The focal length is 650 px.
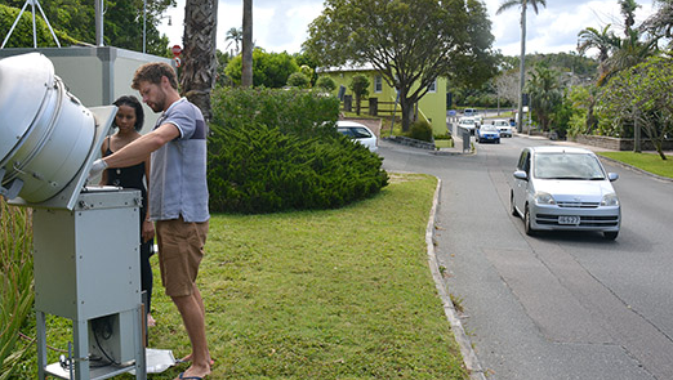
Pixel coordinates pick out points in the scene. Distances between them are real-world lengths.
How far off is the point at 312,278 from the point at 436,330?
6.35 ft

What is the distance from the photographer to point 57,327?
5.24 metres

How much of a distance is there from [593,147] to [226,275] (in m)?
46.0

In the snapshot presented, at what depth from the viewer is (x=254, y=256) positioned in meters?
8.39

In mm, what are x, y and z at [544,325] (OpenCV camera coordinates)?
(2133, 1387, 6689)

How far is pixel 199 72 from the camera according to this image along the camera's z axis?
39.7 feet

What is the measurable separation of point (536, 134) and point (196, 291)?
68.9 metres

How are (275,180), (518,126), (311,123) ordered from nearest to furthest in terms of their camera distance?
(275,180) < (311,123) < (518,126)

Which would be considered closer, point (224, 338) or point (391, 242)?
point (224, 338)

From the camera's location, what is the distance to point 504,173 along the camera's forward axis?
88.1ft

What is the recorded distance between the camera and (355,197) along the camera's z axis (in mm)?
14351

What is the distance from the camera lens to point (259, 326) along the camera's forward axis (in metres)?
5.65

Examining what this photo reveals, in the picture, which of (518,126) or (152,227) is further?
(518,126)

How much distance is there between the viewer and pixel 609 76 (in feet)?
162

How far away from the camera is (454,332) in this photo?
593 cm

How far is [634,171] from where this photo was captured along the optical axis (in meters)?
28.7

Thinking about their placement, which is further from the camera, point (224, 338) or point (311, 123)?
point (311, 123)

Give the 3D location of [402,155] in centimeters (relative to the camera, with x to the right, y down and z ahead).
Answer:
(344, -180, 3385)

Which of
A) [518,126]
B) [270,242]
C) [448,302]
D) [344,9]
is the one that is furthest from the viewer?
[518,126]

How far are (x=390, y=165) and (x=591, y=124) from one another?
1320 inches

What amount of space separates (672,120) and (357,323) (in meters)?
36.9

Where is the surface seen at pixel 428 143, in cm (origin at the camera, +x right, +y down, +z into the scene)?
(570, -287, 4042)

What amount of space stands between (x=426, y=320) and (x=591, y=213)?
21.2 ft
